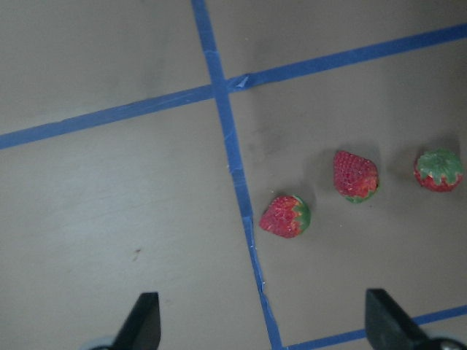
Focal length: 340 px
What's the distance from the claw tips to the strawberry near x=355, y=173? Answer: around 12.2 cm
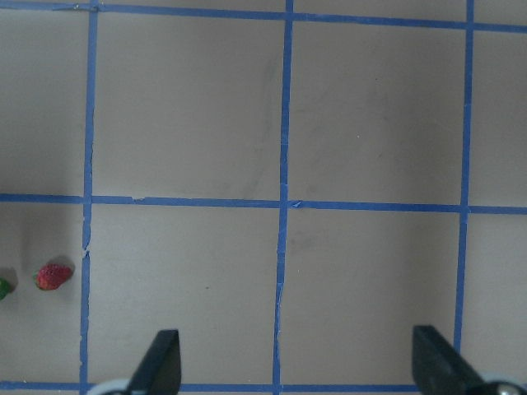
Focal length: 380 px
What's the distance from the claw tips to the strawberry near x=52, y=275? Answer: around 39.0 cm
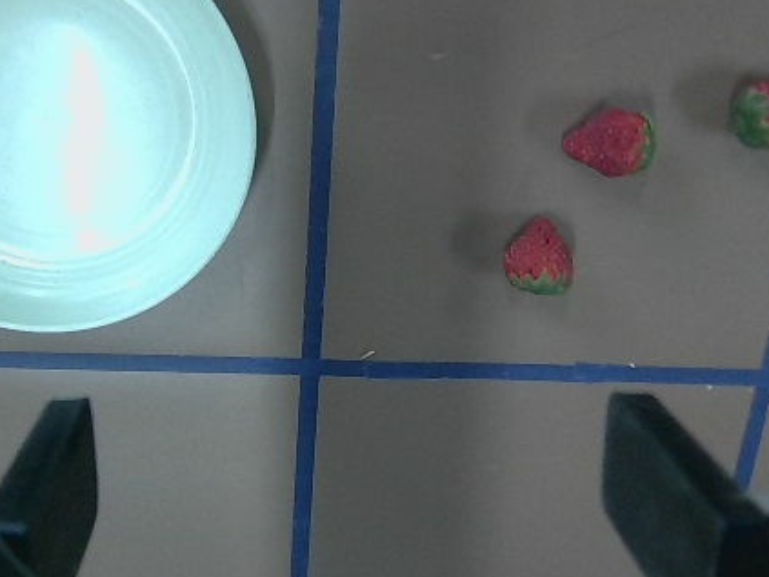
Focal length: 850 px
What's the distance from the claw tips to the strawberry near x=537, y=261? Answer: around 25.7 cm
